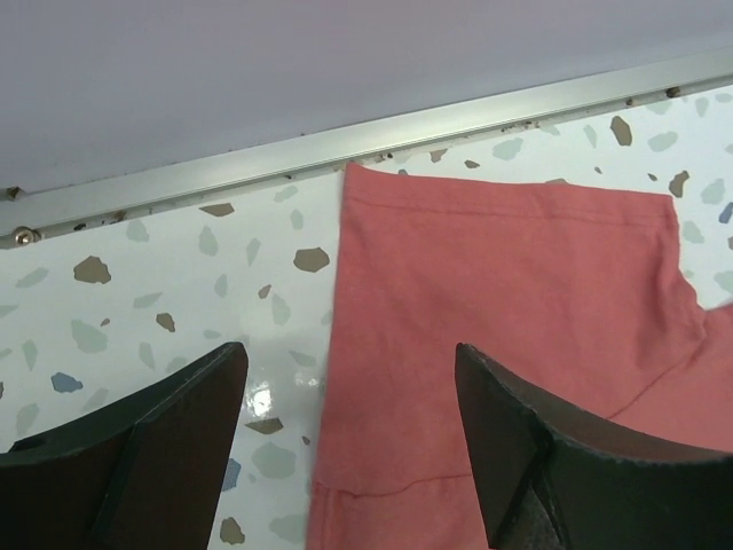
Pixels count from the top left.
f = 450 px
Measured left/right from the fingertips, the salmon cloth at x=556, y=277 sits 112 millimetres to the right.
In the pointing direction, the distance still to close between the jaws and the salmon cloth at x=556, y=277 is 87 millimetres.
